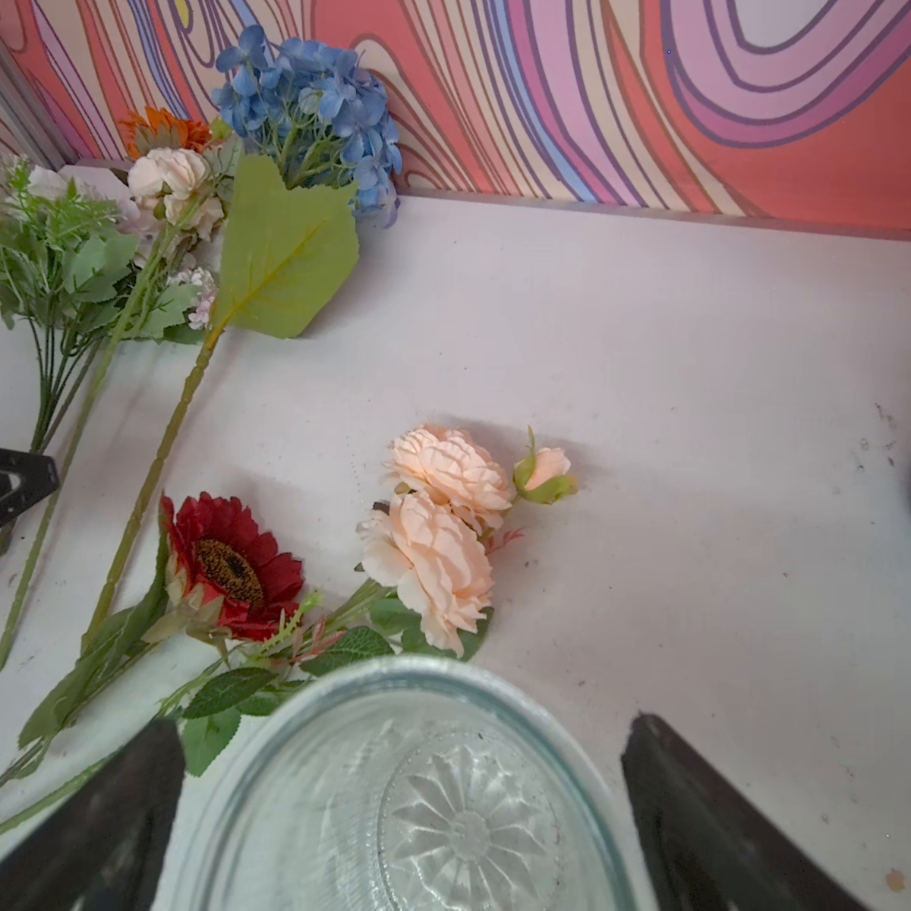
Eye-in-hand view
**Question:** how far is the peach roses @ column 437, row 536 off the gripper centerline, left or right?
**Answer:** Right 1.8 centimeters

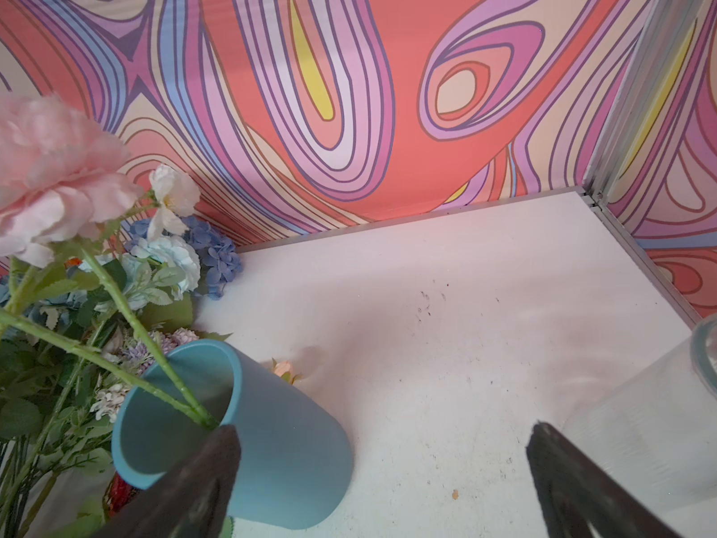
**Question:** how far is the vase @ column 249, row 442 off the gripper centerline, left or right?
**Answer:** Left 7.2 centimeters

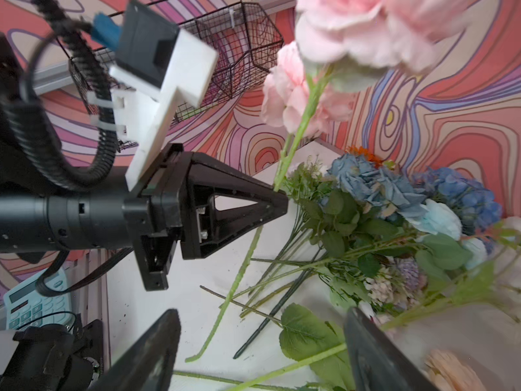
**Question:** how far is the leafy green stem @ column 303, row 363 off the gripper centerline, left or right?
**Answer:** Right 6.0 centimeters

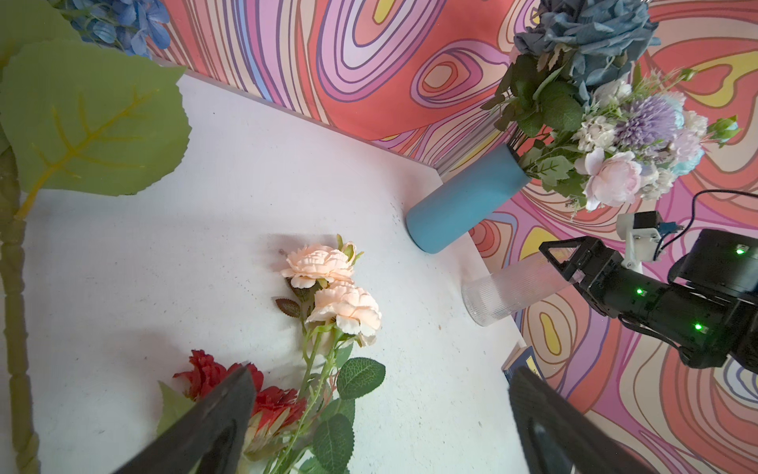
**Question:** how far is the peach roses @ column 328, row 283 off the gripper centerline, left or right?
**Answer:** Left 5.1 centimeters

